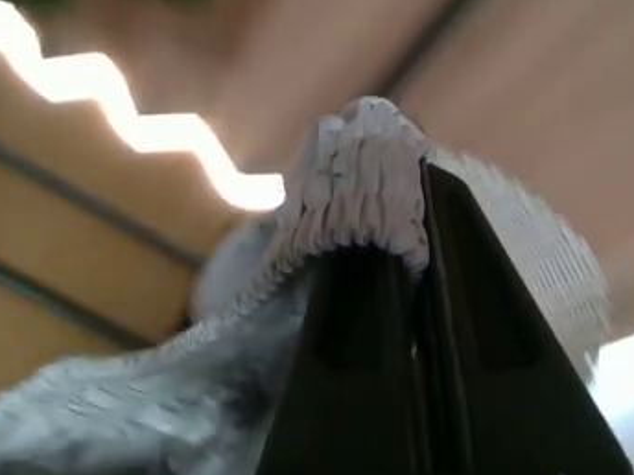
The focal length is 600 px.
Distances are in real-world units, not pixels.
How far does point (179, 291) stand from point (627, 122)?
0.686 meters

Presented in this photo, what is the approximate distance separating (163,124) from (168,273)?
259 mm

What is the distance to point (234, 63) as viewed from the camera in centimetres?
87.7

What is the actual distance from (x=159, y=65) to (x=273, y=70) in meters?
0.188

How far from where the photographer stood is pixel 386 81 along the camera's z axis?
0.831 metres

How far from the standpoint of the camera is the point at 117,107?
99.3cm

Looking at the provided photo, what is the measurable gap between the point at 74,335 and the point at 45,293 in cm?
7.1

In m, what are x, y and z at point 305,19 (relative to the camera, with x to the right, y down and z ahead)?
(-0.014, -0.287, 0.781)

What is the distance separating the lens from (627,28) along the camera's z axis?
0.673 m

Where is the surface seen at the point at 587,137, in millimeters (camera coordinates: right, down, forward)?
(383, -142, 819)

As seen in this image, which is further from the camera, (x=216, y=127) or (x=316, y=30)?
(x=216, y=127)

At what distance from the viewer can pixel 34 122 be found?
929mm

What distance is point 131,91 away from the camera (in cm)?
98.2

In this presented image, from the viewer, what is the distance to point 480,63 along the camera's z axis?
0.763 m

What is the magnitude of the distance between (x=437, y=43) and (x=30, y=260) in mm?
626

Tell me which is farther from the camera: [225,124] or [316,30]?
[225,124]

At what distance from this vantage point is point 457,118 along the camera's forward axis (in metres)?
0.851

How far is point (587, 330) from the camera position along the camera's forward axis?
0.712m

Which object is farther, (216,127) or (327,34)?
(216,127)

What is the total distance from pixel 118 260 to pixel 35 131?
0.235 metres

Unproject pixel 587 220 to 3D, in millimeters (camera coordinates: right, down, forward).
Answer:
(442, -28, 951)
